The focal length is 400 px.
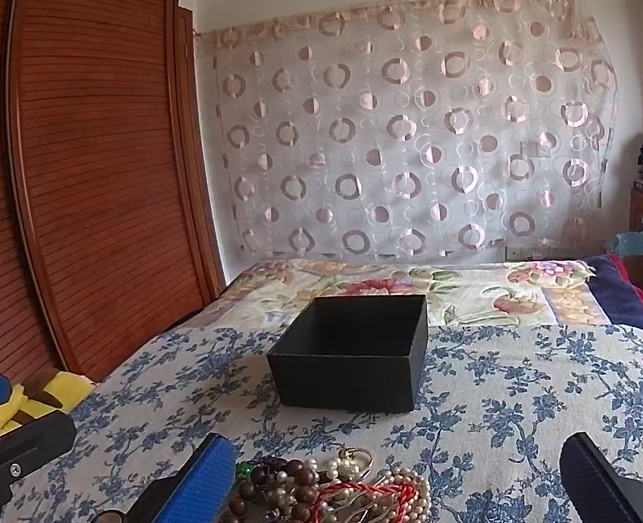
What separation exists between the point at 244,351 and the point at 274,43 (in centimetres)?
216.2

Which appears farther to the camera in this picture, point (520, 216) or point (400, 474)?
point (520, 216)

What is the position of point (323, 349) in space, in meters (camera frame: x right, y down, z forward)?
(0.001, 0.098, 0.439)

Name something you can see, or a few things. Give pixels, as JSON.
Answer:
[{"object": "brown bead bracelet", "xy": [265, 522]}, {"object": "red cord", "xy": [364, 522]}]

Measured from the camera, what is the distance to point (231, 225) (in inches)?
99.54

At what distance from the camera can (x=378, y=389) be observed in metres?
0.32

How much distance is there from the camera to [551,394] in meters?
0.30

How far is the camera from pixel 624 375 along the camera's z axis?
29.0 cm

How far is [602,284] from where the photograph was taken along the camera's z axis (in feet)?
3.60

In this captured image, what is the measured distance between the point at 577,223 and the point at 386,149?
3.707 ft

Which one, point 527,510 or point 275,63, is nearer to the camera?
point 527,510

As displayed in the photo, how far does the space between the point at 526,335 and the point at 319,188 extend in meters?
1.98

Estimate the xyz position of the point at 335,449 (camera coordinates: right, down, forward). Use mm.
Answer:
(7, 148, 294)

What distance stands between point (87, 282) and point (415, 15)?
1.97 metres

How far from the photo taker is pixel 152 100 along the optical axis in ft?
4.11

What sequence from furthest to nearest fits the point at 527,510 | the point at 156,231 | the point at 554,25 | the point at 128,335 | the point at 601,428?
the point at 554,25
the point at 156,231
the point at 128,335
the point at 601,428
the point at 527,510

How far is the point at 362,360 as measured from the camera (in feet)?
1.03

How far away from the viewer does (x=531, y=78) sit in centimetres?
175.4
